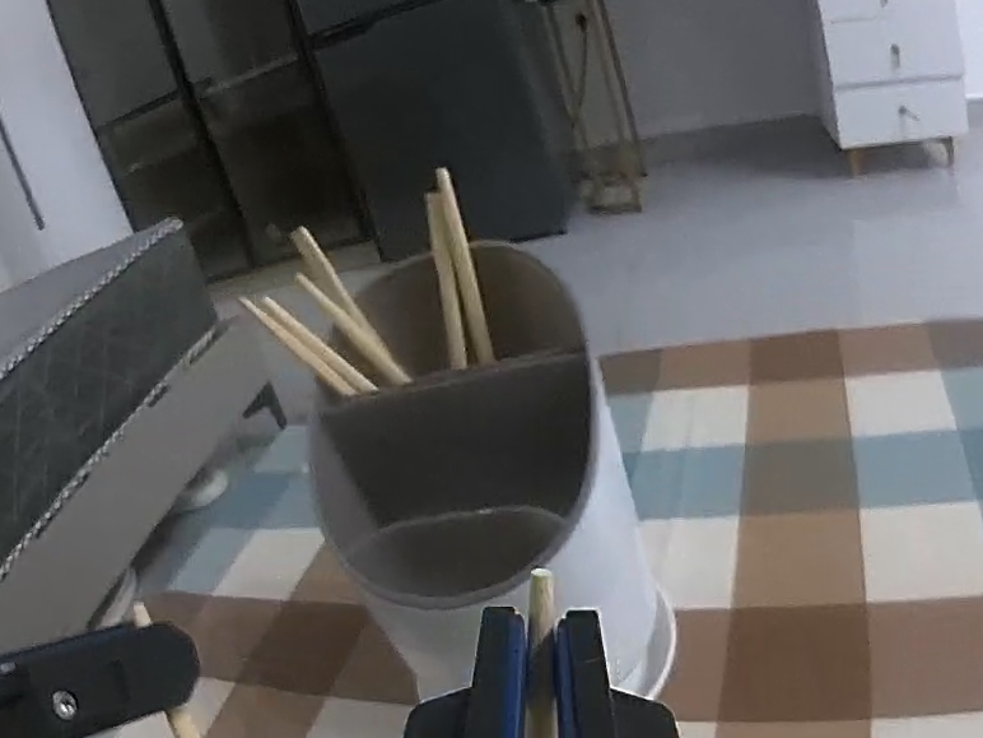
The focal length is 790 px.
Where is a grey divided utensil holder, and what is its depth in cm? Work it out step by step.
Position in the image: (460, 479)
Edge pixels: (326, 539), (619, 449)
Apparent size = √((619 − 326)² + (539 − 449)²) = 307 px
Physical size ≈ 10.8 cm
Depth = focal length × physical size / apparent size = 790 × 10.8 / 307 = 27.8 cm
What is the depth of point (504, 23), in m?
1.578
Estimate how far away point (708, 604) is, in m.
0.351
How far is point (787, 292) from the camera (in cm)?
134.2
